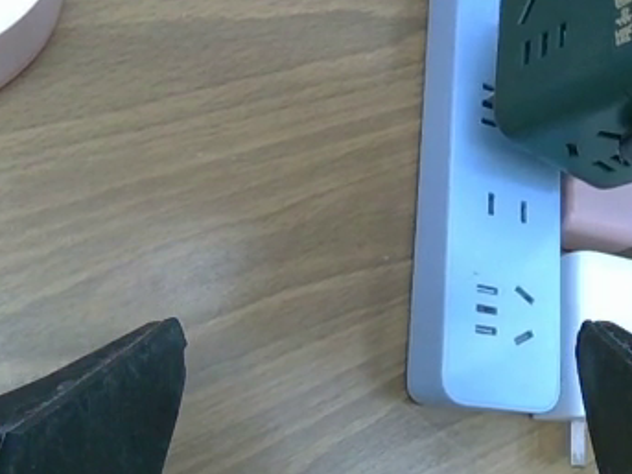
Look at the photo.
[INFO] the plug at (610, 15) sideways correction: 5.6 cm right
[INFO] the white power strip at (483, 347) lateral position vs fingertips: 2.9 cm right
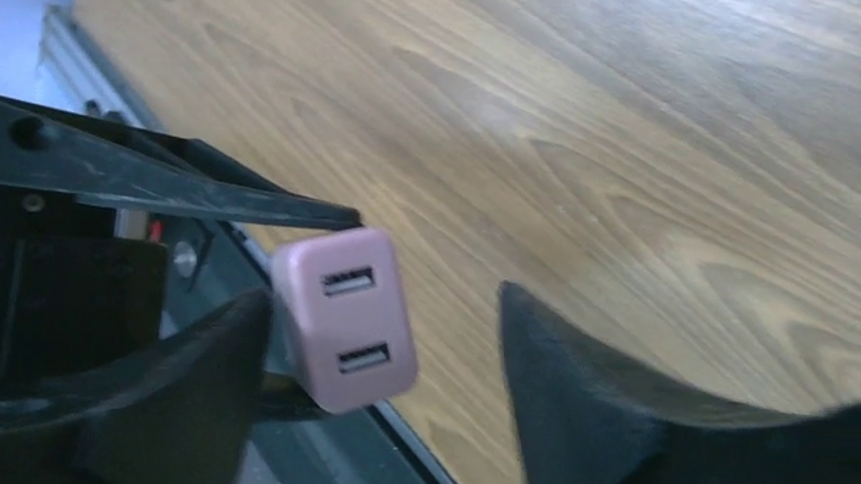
[INFO] the pink USB charger plug at (337, 287) sideways correction: 1.0 cm left
